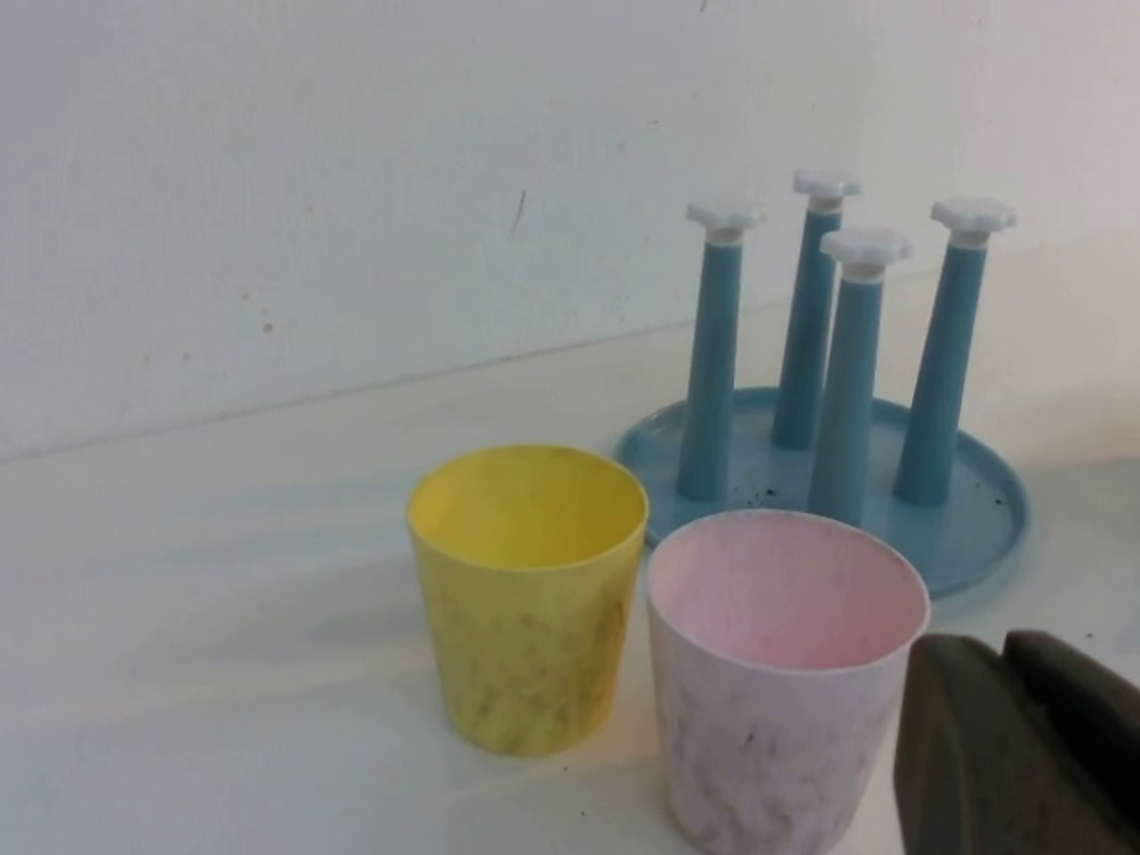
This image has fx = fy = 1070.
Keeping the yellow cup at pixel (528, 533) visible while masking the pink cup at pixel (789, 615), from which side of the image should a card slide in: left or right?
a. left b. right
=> b.
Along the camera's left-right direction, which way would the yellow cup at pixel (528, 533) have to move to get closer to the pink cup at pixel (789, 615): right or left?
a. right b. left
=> a.
